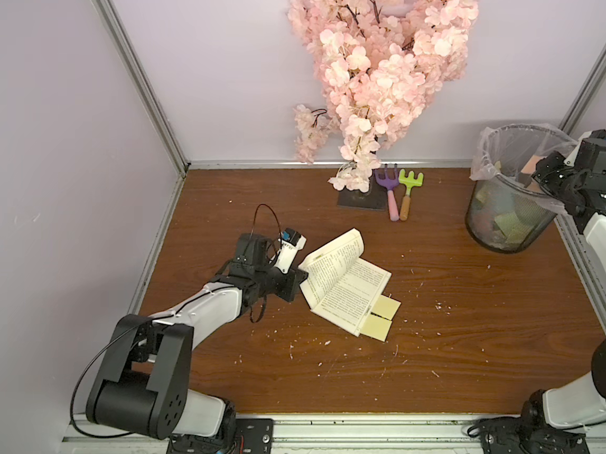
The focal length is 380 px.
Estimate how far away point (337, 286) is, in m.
0.953
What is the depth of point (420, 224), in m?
1.093
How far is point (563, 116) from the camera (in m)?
1.115
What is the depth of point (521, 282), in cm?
97.9
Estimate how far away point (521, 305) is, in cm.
92.0
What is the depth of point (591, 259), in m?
1.063
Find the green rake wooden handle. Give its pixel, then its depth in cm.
(409, 180), 119.6 cm
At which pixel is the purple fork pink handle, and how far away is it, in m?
(388, 182), 1.184 m
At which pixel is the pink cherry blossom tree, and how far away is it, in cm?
(370, 66), 67.4 cm
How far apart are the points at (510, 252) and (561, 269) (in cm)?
13.4
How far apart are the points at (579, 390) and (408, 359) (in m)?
0.361
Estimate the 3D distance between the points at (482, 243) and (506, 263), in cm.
7.8
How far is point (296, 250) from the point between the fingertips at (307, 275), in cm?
10.6
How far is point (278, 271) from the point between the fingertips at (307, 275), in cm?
11.6
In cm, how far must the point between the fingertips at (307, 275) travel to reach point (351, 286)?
11.8
